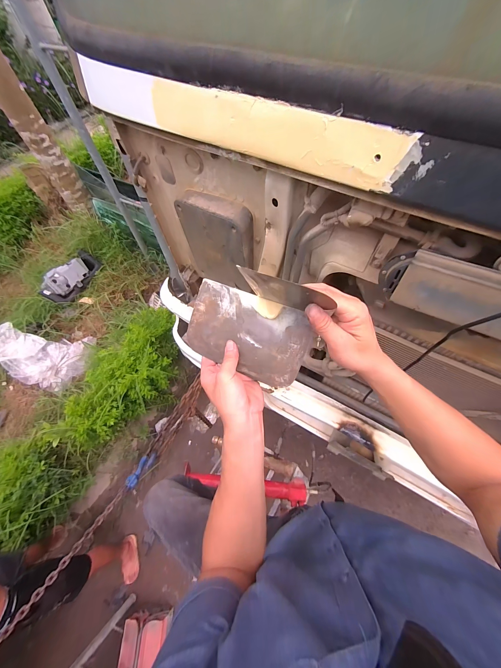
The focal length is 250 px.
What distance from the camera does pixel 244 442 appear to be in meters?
0.336

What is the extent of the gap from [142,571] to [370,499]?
162.0 cm

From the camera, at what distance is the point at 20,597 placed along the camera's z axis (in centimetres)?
98.2

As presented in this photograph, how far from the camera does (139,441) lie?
196.6cm

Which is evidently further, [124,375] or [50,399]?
[50,399]

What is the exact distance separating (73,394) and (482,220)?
2286mm

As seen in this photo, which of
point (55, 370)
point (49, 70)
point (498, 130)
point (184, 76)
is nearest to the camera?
point (498, 130)

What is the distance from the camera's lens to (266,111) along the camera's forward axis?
1.235 ft

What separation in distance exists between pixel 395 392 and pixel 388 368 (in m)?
0.033

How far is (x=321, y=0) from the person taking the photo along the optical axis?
1.008 ft

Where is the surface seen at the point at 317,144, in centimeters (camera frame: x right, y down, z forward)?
(9.7, -27.7, 36.6)

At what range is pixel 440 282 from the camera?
43.4 centimetres

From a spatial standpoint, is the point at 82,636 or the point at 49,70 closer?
the point at 49,70

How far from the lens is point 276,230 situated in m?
0.590

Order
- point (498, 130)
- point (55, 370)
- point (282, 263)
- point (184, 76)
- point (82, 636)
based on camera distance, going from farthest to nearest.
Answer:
point (55, 370) > point (82, 636) > point (282, 263) > point (184, 76) > point (498, 130)

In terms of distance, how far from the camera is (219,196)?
0.658 metres

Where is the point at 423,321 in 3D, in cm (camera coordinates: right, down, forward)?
(45.0, -3.3, 65.4)

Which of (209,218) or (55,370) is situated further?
(55,370)

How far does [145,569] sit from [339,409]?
1702mm

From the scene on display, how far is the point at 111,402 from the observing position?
174.8 cm

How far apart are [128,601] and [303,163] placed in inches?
91.40

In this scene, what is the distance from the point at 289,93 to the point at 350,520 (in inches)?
25.07

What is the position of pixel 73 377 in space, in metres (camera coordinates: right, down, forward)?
(-1.548, 0.381, 2.184)
